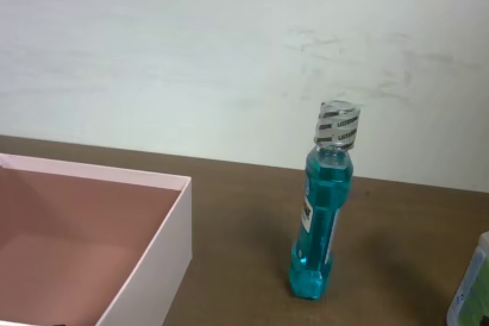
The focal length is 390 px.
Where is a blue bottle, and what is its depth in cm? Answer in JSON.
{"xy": [327, 163], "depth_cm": 29.9}
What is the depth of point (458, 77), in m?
0.539
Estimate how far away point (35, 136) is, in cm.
65.1
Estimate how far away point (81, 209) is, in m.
0.386
